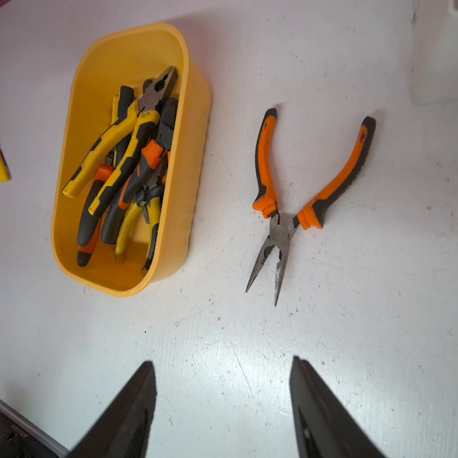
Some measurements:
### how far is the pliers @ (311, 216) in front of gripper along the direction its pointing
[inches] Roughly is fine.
5 in

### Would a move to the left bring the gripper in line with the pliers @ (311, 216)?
no

